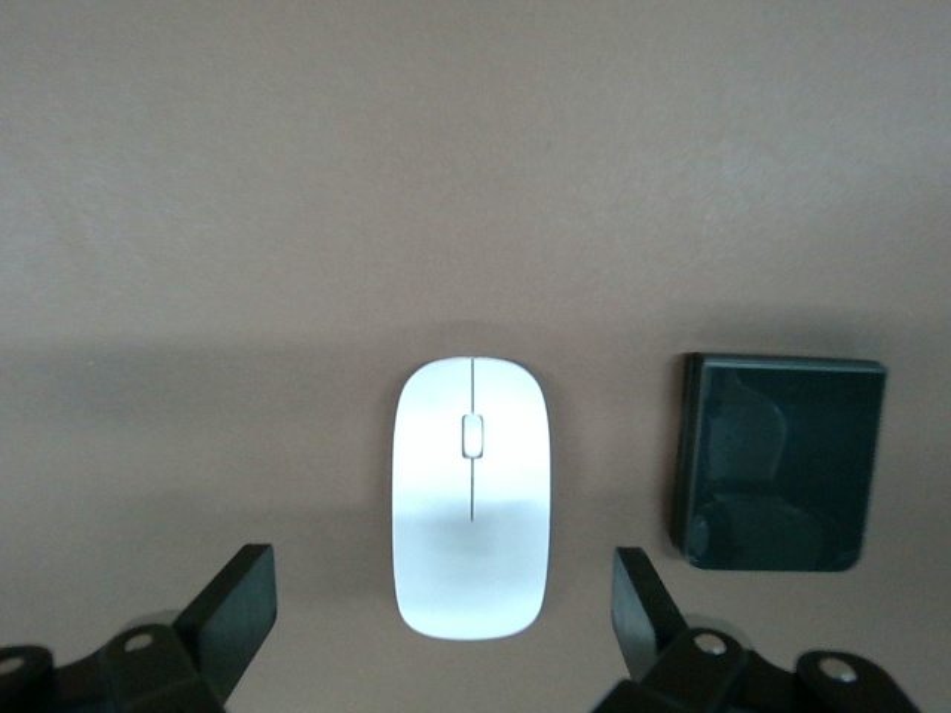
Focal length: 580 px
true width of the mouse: 2 inches.
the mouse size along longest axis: 4 inches.
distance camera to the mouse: 8 inches.
